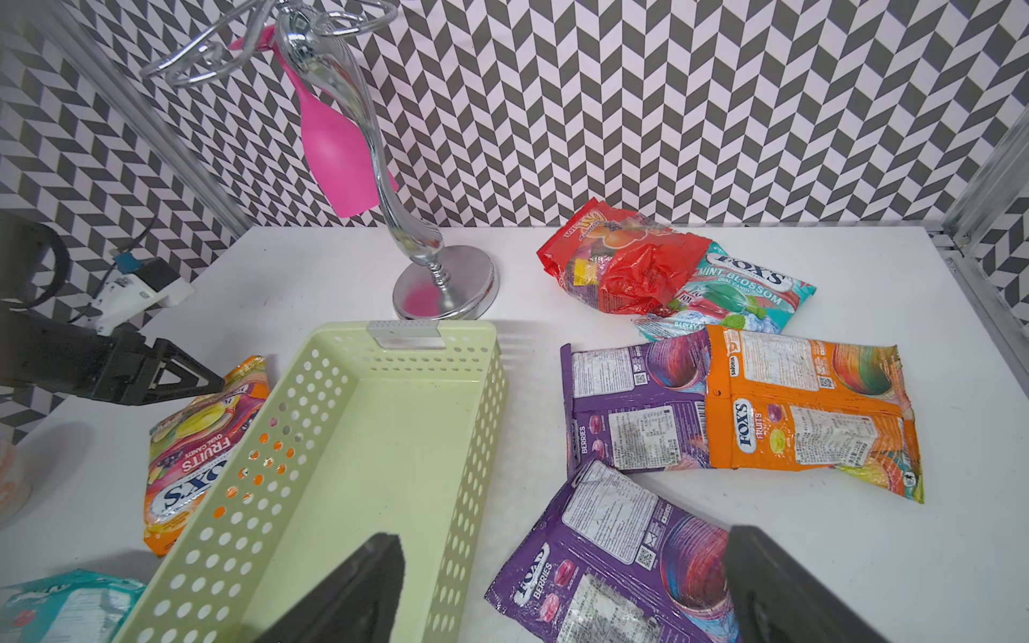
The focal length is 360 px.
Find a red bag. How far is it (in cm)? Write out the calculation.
Pixel: (618, 261)
Edge pixels: (552, 237), (683, 286)
Size in the image = sqrt((683 - 552)^2 + (286 - 237)^2) = 140 px
Real size ≈ 17.0 cm
Distance from the camera = focal length * real size / size in the image = 360 * 17.0 / 140 = 43.7 cm
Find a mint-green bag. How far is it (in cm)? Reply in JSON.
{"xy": [746, 289], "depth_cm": 40.7}
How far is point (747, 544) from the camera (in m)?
0.081
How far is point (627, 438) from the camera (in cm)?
34.0
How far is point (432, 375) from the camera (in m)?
0.403
